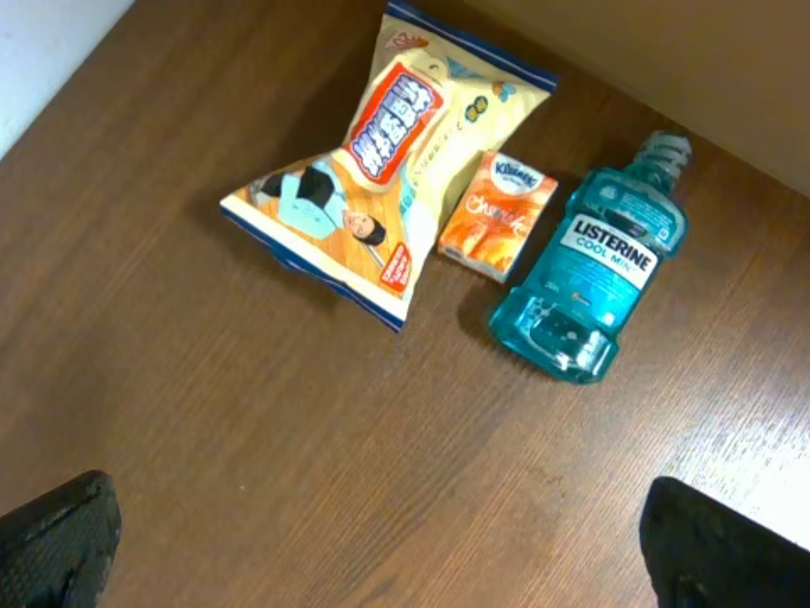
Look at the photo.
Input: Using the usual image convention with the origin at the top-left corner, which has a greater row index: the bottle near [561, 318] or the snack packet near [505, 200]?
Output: the bottle
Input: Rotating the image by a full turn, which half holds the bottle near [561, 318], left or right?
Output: right
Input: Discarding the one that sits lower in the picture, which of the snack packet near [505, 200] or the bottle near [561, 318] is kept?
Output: the snack packet
